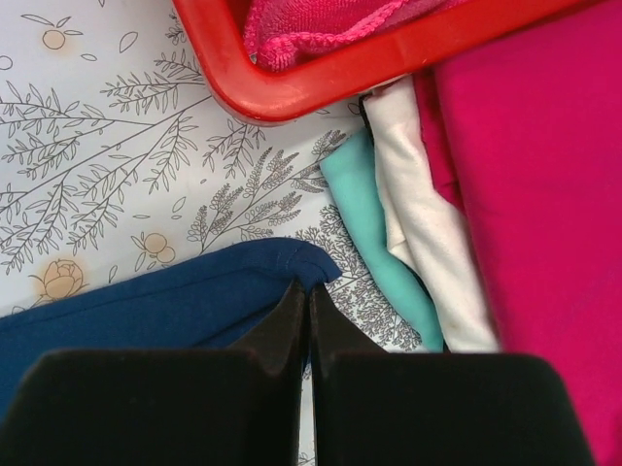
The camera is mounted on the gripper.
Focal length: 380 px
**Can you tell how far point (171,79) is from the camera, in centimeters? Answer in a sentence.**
The z-distance from the camera to point (171,79) is 17.6 centimeters.

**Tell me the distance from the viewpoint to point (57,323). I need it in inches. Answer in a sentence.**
The distance between the lens and point (57,323) is 6.7 inches.

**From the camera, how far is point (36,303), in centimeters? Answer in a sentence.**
Point (36,303) lies at roughly 17.4 centimeters from the camera.

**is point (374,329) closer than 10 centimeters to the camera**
No.

